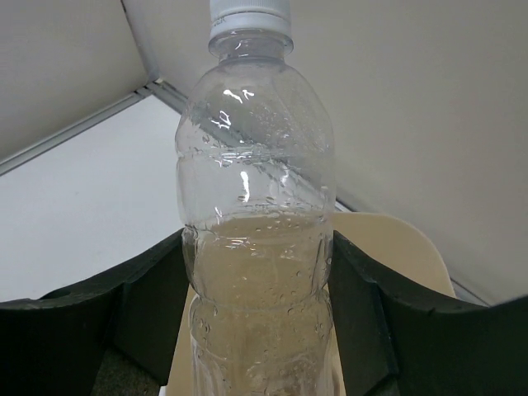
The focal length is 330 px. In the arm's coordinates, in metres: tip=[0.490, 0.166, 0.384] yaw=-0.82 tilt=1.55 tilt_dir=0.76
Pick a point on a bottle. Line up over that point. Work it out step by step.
Bottle: pixel (256, 157)
Spot straight below the gripper: (258, 237)
Offset right in the image ≈ -0.001 m
Offset up in the image ≈ 0.002 m
Image right, in the arm's axes = (cos(yaw), sin(yaw)) = (cos(-0.82), sin(-0.82)) = (0.682, -0.731)
Image up, in the arm's axes = (-sin(yaw), cos(yaw)) = (0.731, 0.682)
Move = offset right × image right + offset up × image up = -0.001 × (0.682, -0.731) + 0.002 × (0.731, 0.682) = (0.001, 0.002) m
New position = tip + move = (0.490, 0.166) + (0.001, 0.002) = (0.491, 0.168) m
Length of the move = √(0.001² + 0.002²) = 0.002 m
Lined up to begin with (within 0.02 m)? 0.002 < 0.02, so yes
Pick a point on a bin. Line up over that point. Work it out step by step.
Bin: pixel (400, 244)
Spot straight below the gripper: (258, 237)
Offset right in the image ≈ 0.121 m
Offset up in the image ≈ 0.068 m, after correcting for the viewing angle (in raw pixels, the point is below the landing spot)
Image right, in the arm's axes = (cos(yaw), sin(yaw)) = (cos(-0.82), sin(-0.82)) = (0.682, -0.731)
Image up, in the arm's axes = (-sin(yaw), cos(yaw)) = (0.731, 0.682)
Move = offset right × image right + offset up × image up = 0.121 × (0.682, -0.731) + 0.068 × (0.731, 0.682) = (0.132, -0.042) m
New position = tip + move = (0.490, 0.166) + (0.132, -0.042) = (0.622, 0.124) m
Length of the move = √(0.132² + (-0.042)²) = 0.139 m
Lined up to begin with (within 0.02 m)? 0.139 ≥ 0.02, so no
